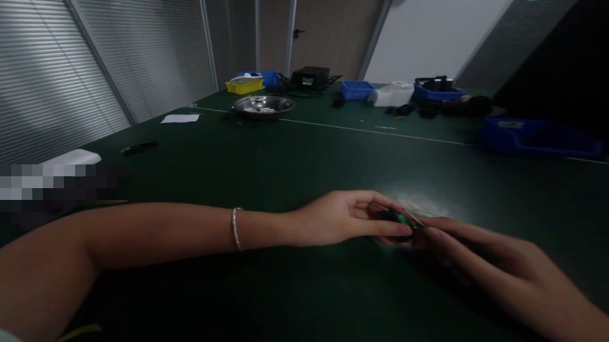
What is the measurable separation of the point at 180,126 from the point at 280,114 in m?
0.304

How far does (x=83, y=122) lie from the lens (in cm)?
102.7

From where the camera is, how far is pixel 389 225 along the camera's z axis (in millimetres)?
259

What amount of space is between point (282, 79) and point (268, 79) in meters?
0.067

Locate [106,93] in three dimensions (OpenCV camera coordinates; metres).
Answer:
(-1.358, -0.700, 1.030)

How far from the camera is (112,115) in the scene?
1170 mm

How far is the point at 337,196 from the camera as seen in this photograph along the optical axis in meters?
0.271

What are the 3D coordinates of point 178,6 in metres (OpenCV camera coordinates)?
(-0.949, -1.731, 1.158)

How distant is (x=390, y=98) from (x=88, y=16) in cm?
163.8

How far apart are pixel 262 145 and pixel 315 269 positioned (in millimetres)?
374

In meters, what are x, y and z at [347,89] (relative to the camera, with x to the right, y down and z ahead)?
(0.162, -0.409, 0.792)

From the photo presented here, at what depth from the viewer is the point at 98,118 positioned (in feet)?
3.594

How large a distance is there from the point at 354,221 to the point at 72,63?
5.590 ft

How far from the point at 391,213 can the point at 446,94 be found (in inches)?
29.45

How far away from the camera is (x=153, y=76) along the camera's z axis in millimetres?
1294

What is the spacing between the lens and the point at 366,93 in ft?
2.582

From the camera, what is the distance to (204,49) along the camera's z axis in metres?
1.653

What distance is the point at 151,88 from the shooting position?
1315 mm
